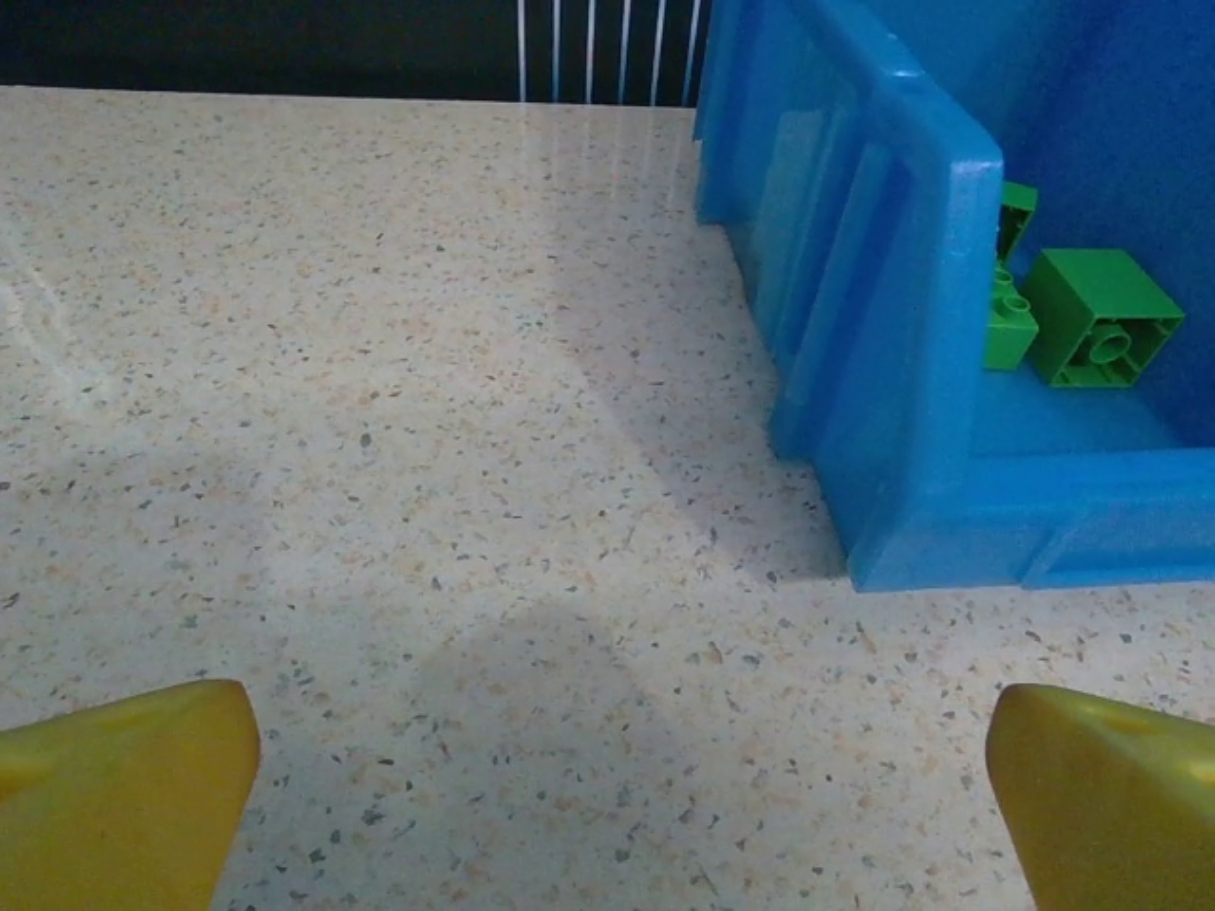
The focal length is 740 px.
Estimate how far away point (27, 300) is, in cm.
25.9
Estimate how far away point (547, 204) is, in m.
0.323
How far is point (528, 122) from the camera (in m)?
0.377
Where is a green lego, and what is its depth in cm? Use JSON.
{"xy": [1107, 317], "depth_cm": 23.8}
